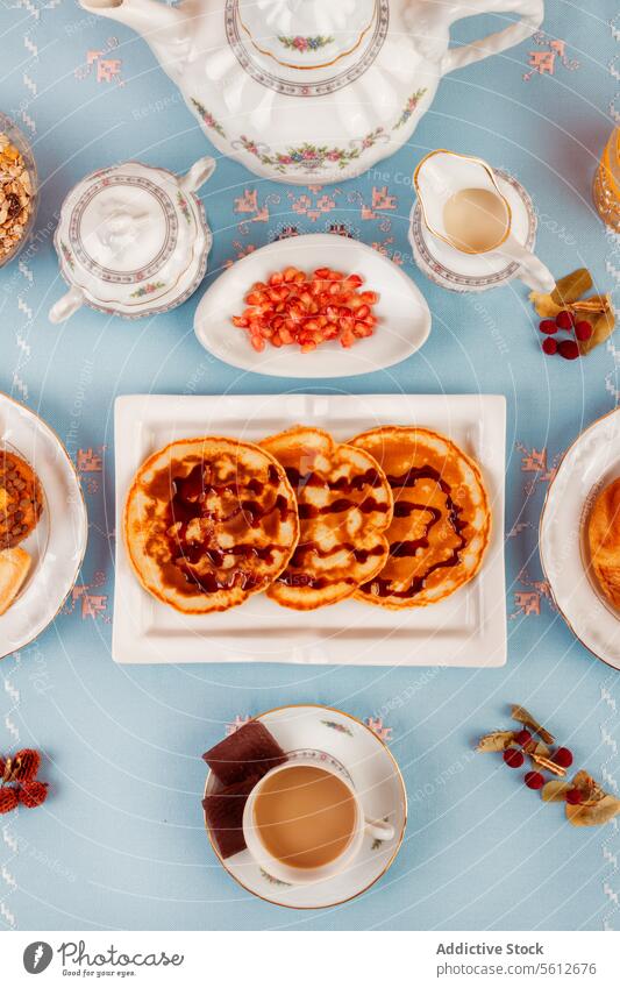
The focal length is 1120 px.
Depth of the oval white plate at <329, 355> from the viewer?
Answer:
Around 83.2 cm
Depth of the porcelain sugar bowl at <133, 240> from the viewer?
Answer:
Around 77.5 cm
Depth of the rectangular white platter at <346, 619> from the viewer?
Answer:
Around 82.9 cm
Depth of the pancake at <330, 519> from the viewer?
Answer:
Around 81.4 cm
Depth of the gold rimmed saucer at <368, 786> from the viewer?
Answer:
Around 81.8 cm
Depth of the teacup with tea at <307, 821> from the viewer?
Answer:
Around 79.0 cm
